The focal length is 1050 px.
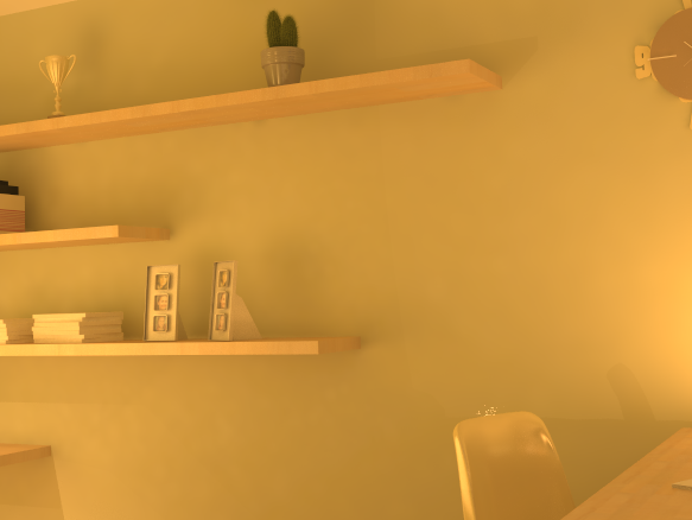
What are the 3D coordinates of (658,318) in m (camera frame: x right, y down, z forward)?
(0.90, 0.17, 3.07)

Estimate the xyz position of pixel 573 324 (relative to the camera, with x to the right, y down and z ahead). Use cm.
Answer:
(68, 19, 317)

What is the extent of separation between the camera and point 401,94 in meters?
3.30

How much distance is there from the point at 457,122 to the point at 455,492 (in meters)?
1.16

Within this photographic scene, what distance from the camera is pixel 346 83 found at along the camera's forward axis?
3.19 metres

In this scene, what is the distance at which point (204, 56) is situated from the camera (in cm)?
378

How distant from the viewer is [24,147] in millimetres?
4101

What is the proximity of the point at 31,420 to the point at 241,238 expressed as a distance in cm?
118

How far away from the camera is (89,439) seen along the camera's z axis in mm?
3974

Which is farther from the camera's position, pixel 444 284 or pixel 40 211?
pixel 40 211

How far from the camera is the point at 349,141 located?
11.5ft

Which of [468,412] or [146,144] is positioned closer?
[468,412]

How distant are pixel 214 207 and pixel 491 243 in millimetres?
1041

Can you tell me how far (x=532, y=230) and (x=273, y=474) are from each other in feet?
3.99

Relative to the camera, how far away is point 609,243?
3130 mm

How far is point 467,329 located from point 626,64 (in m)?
0.94

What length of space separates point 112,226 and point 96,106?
0.65 metres

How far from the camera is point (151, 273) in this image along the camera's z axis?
12.1ft

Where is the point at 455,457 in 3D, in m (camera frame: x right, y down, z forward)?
(0.34, 0.62, 3.33)

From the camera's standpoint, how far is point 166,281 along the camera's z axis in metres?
3.64

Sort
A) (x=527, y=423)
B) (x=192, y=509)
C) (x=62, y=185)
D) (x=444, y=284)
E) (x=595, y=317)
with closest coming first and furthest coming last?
(x=527, y=423), (x=595, y=317), (x=444, y=284), (x=192, y=509), (x=62, y=185)

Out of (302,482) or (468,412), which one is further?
(302,482)

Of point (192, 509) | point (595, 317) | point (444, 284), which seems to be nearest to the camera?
point (595, 317)
